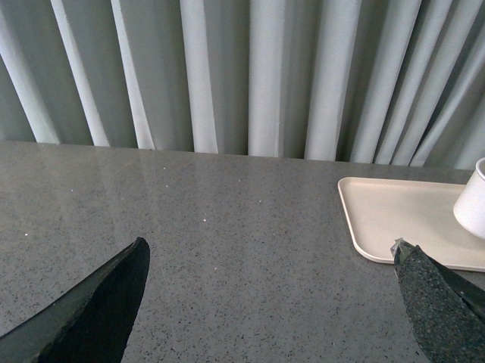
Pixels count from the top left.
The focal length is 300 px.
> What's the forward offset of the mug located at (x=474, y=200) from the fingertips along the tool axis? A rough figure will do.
24 cm
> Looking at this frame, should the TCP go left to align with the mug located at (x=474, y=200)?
No
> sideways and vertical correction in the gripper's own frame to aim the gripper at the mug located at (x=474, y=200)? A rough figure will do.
Right: 29 cm, down: 14 cm
